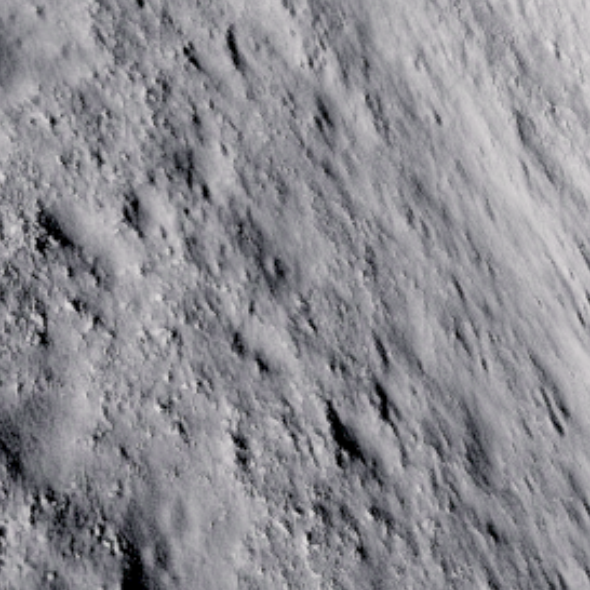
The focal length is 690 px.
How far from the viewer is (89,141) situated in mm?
8093

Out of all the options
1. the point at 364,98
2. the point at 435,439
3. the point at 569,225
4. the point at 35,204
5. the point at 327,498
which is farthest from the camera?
the point at 569,225

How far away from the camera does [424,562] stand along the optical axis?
866cm

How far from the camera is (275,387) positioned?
8.33 m

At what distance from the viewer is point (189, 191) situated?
884 centimetres

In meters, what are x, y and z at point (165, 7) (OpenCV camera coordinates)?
(-2.00, -4.46, 10.20)

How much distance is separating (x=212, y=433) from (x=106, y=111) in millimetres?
4084

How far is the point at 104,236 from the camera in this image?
7.64 meters

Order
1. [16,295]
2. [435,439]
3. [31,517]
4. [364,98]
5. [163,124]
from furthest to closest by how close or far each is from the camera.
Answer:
1. [364,98]
2. [435,439]
3. [163,124]
4. [16,295]
5. [31,517]

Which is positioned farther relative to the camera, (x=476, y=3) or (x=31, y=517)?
(x=476, y=3)

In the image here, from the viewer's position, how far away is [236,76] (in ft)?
35.0

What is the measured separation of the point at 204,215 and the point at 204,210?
0.07 m

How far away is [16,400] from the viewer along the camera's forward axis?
247 inches

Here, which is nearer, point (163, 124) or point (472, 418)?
point (163, 124)

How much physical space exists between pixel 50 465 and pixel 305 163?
20.4ft

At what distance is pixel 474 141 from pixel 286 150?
700cm

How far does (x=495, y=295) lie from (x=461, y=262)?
39.1 inches

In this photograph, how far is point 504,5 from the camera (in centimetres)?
2154

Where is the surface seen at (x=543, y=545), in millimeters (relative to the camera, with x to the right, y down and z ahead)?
(3574, 3459, 10398)

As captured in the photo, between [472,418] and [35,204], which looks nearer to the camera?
[35,204]

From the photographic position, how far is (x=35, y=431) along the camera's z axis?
6288 millimetres

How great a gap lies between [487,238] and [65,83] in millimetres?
9059

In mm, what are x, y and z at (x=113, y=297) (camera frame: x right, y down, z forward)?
(-1854, -43, 7384)
